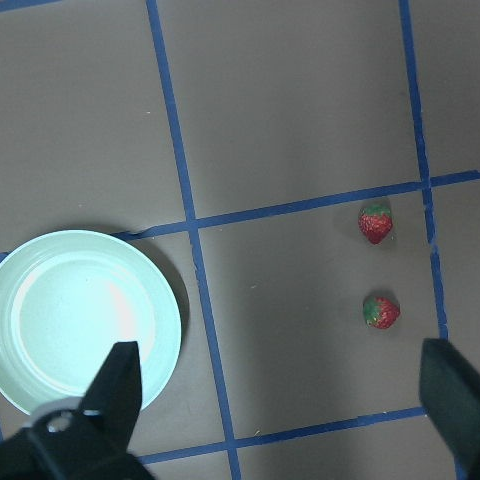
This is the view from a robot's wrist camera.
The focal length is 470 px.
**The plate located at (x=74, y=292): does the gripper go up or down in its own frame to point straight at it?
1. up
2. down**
2

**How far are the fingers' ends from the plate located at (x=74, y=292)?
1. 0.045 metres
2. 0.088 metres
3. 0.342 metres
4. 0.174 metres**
3

